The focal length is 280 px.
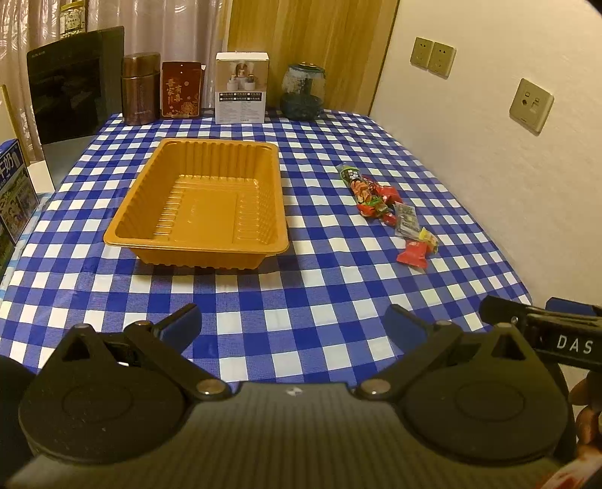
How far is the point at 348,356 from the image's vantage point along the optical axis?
0.926ft

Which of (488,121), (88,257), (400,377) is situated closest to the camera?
(400,377)

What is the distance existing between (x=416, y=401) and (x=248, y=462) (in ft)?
0.126

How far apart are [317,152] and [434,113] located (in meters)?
0.333

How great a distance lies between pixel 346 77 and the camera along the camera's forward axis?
0.789m

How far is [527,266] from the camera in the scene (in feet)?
1.292

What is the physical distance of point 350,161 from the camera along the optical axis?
61.7cm

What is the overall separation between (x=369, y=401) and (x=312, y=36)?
34.77 inches

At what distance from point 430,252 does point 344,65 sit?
664 mm

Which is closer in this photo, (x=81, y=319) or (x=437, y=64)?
(x=81, y=319)

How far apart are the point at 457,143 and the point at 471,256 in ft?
0.952

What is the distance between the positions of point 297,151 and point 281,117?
0.704 feet

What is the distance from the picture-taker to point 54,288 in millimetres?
263

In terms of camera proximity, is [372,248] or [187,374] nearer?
[187,374]

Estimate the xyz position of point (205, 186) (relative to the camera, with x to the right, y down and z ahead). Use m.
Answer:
(-0.153, -0.089, 0.469)

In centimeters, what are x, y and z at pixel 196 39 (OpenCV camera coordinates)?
(-53.1, -109.2, 119.8)

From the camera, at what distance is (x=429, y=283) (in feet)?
1.229

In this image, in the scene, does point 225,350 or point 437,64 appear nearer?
point 225,350

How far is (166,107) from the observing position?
63.8 cm

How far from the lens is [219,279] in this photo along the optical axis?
0.334 meters

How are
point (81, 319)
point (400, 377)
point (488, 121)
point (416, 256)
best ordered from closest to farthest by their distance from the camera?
1. point (400, 377)
2. point (81, 319)
3. point (416, 256)
4. point (488, 121)

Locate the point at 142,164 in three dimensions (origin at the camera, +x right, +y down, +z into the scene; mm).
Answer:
(-302, -146, 492)

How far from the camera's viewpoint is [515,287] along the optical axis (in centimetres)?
39.0
